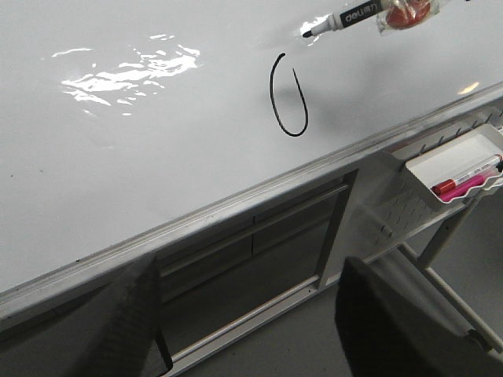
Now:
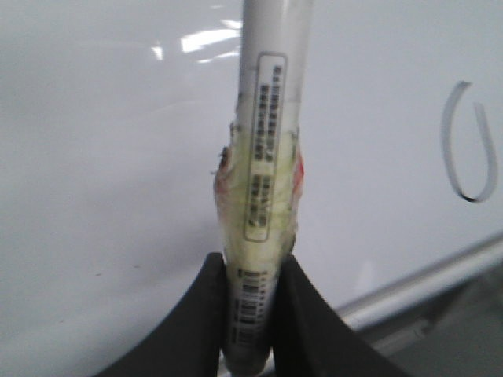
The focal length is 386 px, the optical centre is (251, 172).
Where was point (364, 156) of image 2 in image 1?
[214, 99]
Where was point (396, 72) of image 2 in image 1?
[231, 43]
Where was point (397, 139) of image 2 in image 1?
[237, 89]
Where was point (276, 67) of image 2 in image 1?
out of view
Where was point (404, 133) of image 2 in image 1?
[241, 85]
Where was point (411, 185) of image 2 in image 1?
[251, 122]
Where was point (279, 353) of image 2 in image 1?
on the gripper
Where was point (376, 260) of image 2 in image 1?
[231, 176]
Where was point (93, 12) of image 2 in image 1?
out of view
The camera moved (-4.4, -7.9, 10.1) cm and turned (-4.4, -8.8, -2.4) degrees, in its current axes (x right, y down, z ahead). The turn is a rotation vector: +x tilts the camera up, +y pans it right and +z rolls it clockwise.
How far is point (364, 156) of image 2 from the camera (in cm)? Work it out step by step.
Match in image 1: (214, 99)
Lens distortion: small
With the camera's turn undone = (214, 99) rotated by (4.4, 8.8, 2.4) degrees = (277, 68)
Parallax in y = 68 - 156 = -88 px
Pixels from centre = 68 - 172 = -104 px
Depth = (focal length * move down - pixels from centre * move ahead) / parallax = (386 * (-7.9) - (-104) * 10.1) / (-88) = (-3049.4 - (-1050.4)) / (-88) = -1999 / (-88) = 22.7 cm
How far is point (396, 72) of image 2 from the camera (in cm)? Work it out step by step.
Match in image 1: (231, 43)
Lens distortion: small
With the camera's turn undone = (231, 43) rotated by (4.4, 8.8, 2.4) degrees = (297, 9)
Parallax in x = 297 - 396 = -99 px
Pixels from centre = 297 - 251 = 46 px
Depth = (focal length * move right - pixels from centre * move ahead) / parallax = (386 * (-4.4) - 46 * 10.1) / (-99) = (-1698.4 - 464.6) / (-99) = -2163 / (-99) = 21.8 cm
